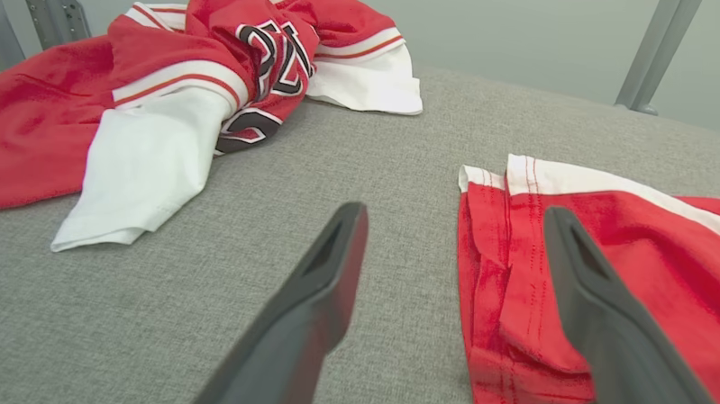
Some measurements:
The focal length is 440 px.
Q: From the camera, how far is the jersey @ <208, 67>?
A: about 26.1 cm
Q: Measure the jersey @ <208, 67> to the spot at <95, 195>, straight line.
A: about 8.8 cm
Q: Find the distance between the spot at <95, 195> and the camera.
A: about 24.3 cm
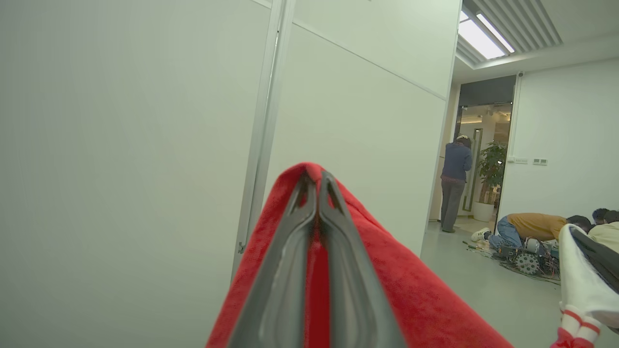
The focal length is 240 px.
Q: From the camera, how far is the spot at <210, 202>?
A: about 66.5 cm
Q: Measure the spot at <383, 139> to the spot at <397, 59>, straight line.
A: about 37.4 cm
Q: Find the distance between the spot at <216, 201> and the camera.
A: about 67.5 cm
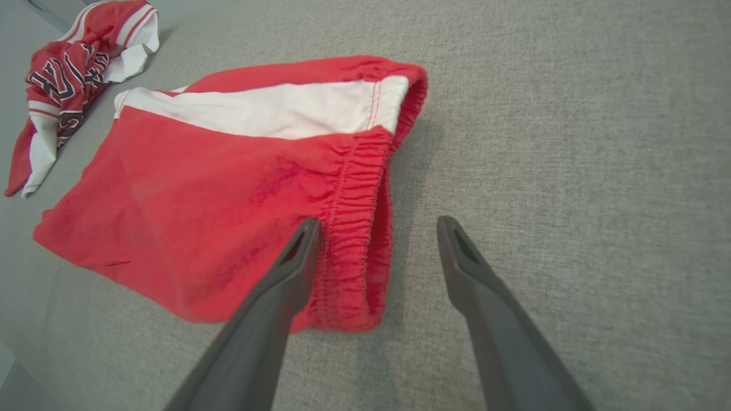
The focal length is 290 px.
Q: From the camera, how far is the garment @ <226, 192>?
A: about 14.8 cm
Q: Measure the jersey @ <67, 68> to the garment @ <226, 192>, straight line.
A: about 37.4 cm
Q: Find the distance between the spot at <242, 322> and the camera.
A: about 6.6 cm
